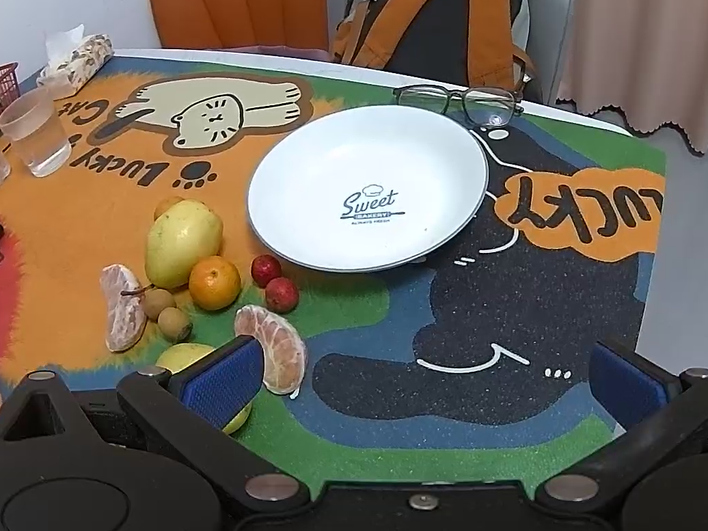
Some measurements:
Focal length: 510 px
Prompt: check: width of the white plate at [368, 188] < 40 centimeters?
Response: Yes

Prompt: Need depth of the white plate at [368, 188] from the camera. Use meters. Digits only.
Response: 0.462

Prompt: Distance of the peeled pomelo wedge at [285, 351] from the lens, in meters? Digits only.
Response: 0.333

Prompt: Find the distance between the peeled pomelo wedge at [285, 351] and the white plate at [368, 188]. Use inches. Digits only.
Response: 7.1

